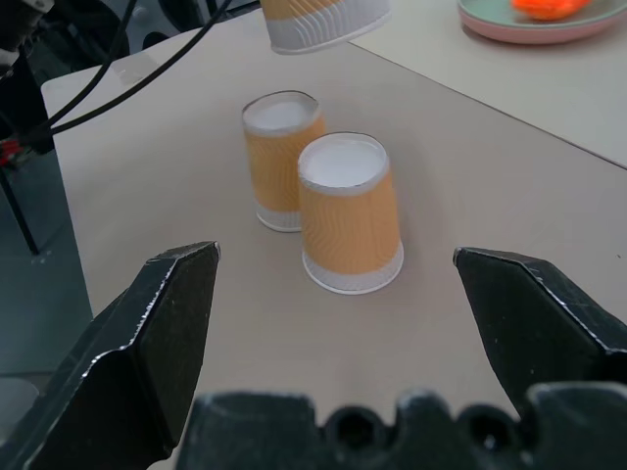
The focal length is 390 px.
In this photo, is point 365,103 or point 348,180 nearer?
point 348,180

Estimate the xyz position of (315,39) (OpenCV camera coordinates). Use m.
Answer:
(0.004, -0.107, 0.217)

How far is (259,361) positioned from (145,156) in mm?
274

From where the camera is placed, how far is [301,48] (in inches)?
8.80

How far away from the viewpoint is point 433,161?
1.090 feet

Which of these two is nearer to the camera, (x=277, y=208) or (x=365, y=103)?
(x=277, y=208)

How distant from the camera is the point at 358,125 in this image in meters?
0.386

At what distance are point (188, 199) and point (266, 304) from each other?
0.141 meters

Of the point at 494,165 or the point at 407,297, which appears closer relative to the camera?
the point at 407,297

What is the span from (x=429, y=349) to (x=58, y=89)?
59.9cm

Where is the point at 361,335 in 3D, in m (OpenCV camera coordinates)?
(0.031, 0.061, 0.229)

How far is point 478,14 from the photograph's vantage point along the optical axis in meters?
0.492

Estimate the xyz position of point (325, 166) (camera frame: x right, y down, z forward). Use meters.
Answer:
(0.009, -0.036, 0.216)

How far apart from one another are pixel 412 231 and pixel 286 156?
105 mm

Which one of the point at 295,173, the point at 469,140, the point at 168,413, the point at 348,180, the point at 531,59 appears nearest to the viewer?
the point at 168,413

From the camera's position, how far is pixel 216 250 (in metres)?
0.099

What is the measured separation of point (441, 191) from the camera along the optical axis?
305mm

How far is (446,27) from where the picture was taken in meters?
0.514

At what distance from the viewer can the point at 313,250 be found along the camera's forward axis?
0.244 meters

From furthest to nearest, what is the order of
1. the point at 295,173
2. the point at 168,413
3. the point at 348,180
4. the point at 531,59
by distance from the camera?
the point at 531,59, the point at 295,173, the point at 348,180, the point at 168,413

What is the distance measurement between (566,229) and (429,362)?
0.140 meters

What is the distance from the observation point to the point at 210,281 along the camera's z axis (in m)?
0.092

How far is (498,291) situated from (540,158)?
286 millimetres
